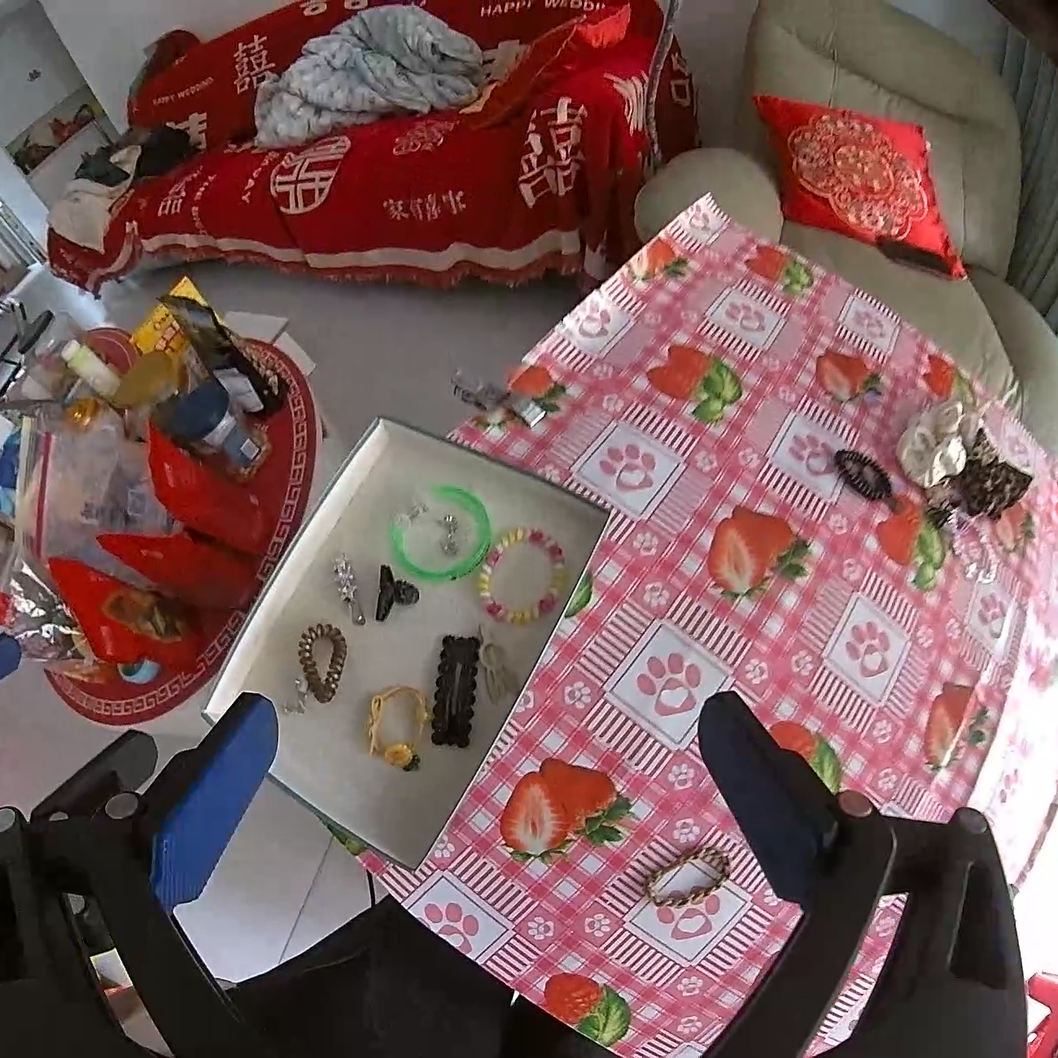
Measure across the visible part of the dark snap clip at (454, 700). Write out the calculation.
Actual span: about 8.1 cm
Edge pixels: (448, 746), (463, 635)
Span in pixels = sqrt((463 - 448)^2 + (746 - 635)^2) = 112 px
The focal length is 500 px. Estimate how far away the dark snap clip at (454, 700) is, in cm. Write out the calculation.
Distance = focal length * actual span / span in pixels = 500 * 8.1 / 112 = 36.2 cm
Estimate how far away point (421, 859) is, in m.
0.29
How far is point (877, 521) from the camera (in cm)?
34.1
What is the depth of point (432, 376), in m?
1.14
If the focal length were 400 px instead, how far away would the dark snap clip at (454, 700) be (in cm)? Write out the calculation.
Distance = focal length * actual span / span in pixels = 400 * 8.1 / 112 = 28.9 cm
